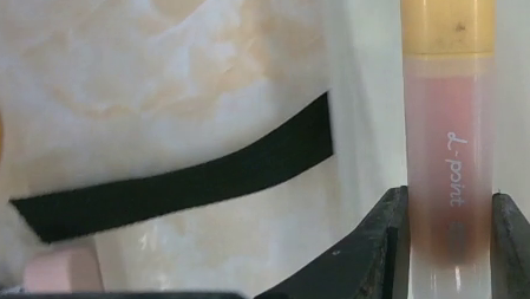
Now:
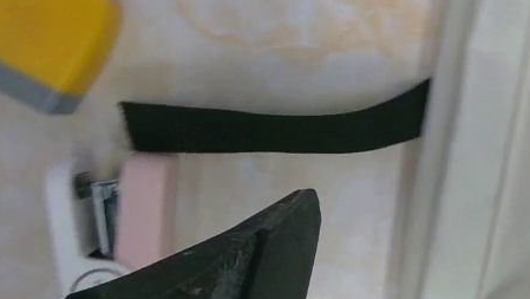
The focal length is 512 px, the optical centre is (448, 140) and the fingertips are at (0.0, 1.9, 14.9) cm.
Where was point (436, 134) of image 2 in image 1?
[345, 147]
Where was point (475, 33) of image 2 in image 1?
[352, 31]
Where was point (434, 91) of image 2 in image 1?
[334, 103]
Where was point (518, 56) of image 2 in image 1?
[399, 37]
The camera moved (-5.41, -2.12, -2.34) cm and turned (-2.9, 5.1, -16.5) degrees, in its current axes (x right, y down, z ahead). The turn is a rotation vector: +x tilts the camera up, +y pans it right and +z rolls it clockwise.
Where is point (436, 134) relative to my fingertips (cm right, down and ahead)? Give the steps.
In image 1: (345, 147)
Lens distortion: small
With the camera's turn undone = (345, 147) rotated by (2.9, -5.1, 16.5) degrees = (303, 84)
Disparity in x = 303 - 436 = -133 px
Pixels from centre = 303 - 448 = -145 px
Depth = (focal length * move right - pixels from centre * move ahead) / disparity = (512 * (-5.41) - (-145) * (-2.34)) / (-133) = (-2769.92 - 339.3) / (-133) = -3109.22 / (-133) = 23.4 cm
Right of the camera = (x - centre x) * depth / focal length = (436 - 448) * 23.4 / 512 = -0.5 cm
Down from the camera = (y - centre y) * depth / focal length = (134 - 140) * 23.4 / 512 = -0.3 cm
Offset = (right, down, depth) - fingertips = (-0.5, -0.3, 23.4) - (0.0, 1.9, 14.9) = (-0.5, -2.2, 8.5) cm
Is that point where the fingertips would close? no
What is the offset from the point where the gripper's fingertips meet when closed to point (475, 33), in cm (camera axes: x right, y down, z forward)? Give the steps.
In image 1: (352, 31)
Lens distortion: small
With the camera's turn undone = (352, 31) rotated by (2.9, -5.1, 16.5) degrees = (343, -29)
Disparity in x = 343 - 475 = -132 px
Pixels from centre = 343 - 448 = -105 px
Depth = (focal length * move right - pixels from centre * move ahead) / disparity = (512 * (-5.41) - (-105) * (-2.34)) / (-132) = (-2769.92 - 245.7) / (-132) = -3015.62 / (-132) = 22.8 cm
Right of the camera = (x - centre x) * depth / focal length = (475 - 448) * 22.8 / 512 = 1.2 cm
Down from the camera = (y - centre y) * depth / focal length = (33 - 140) * 22.8 / 512 = -4.8 cm
Offset = (right, down, depth) - fingertips = (1.2, -4.8, 22.8) - (0.0, 1.9, 14.9) = (1.2, -6.7, 7.9) cm
Is that point where the fingertips would close? no
